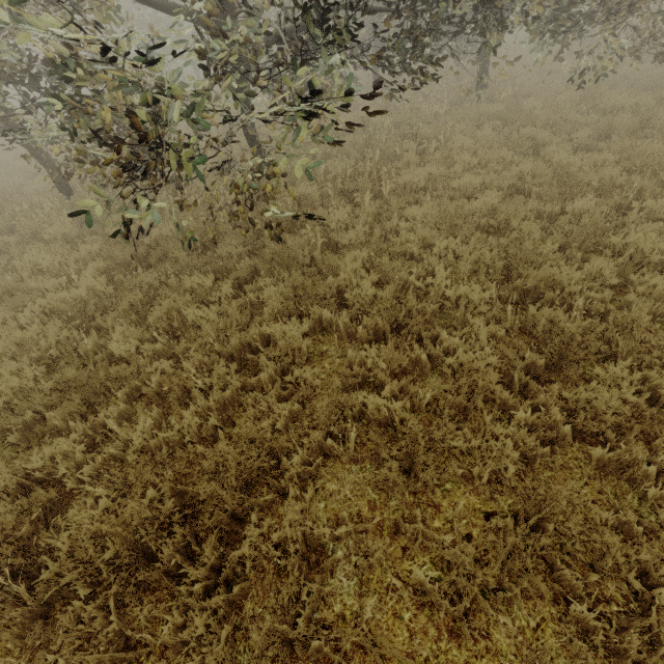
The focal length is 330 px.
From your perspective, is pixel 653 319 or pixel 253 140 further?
pixel 253 140

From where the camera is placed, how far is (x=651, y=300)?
13.6 feet

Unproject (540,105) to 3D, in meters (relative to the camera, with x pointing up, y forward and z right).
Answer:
(6.83, 10.01, 6.27)

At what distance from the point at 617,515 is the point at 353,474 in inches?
81.8

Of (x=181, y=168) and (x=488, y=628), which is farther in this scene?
(x=181, y=168)

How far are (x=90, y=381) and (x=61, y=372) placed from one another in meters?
1.21

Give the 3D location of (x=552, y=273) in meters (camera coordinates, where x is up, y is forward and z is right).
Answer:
(0.76, 4.29, 2.85)

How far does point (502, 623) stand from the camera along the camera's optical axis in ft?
7.70

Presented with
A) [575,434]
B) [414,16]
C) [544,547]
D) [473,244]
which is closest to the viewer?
[544,547]

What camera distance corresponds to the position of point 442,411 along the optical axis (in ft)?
11.9

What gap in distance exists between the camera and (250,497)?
3213mm

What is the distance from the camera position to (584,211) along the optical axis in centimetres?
562

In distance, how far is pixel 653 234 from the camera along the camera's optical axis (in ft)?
14.1

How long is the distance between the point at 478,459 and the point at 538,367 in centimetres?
147

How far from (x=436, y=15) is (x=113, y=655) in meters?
9.14

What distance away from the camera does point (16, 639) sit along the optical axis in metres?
2.51

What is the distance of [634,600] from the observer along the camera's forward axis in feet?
7.70

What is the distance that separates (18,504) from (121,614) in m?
1.41

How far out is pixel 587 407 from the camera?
2953 mm

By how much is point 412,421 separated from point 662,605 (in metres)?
2.04

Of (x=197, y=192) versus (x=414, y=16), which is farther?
(x=197, y=192)

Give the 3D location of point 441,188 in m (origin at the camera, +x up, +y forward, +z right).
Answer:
(3.10, 7.16, 2.36)

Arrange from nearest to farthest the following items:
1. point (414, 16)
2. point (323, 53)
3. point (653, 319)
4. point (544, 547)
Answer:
point (544, 547) → point (323, 53) → point (653, 319) → point (414, 16)
